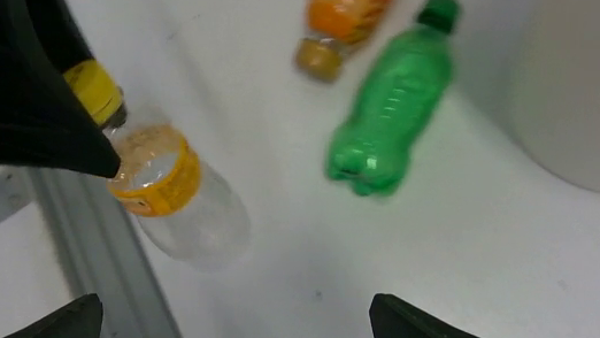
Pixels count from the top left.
- State whether the green plastic bottle appears to the left or right of the gripper in the photo.
- Right
- Is the gripper's fingertip position past the green plastic bottle after moving 9 cm forward?
- No
